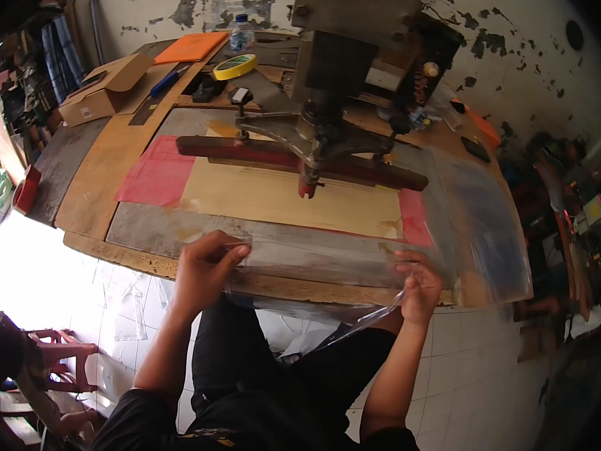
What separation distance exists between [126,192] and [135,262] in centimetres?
16.3

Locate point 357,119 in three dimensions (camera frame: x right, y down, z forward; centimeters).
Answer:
(16.1, -29.4, 58.3)

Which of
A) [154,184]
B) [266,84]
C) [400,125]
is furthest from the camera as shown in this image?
[154,184]

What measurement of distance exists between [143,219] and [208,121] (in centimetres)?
28.9

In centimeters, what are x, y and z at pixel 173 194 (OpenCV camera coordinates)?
(-24.7, -6.0, 40.2)

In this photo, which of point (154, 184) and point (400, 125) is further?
point (154, 184)

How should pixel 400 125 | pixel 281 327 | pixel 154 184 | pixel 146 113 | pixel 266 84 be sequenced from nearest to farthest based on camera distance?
pixel 400 125
pixel 266 84
pixel 154 184
pixel 146 113
pixel 281 327

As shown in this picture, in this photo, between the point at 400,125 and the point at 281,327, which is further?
the point at 281,327

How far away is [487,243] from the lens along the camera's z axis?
0.471 m

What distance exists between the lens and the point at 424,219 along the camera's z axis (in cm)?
46.8

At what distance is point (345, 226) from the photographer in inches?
17.01

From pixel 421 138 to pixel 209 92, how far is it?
64.0 centimetres

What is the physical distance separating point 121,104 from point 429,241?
3.131 ft

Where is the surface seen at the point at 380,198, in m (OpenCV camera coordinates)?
(0.172, -0.057, 0.474)

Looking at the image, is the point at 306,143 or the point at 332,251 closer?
the point at 306,143

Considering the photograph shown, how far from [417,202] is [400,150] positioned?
0.169 metres

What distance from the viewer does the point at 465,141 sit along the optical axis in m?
0.675

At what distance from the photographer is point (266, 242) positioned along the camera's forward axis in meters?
0.393

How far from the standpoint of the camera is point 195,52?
0.627 m

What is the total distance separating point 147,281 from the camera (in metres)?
1.083

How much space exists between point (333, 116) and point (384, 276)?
28.7 cm

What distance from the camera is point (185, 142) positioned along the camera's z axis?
0.357 meters

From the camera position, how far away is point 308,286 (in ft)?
1.232
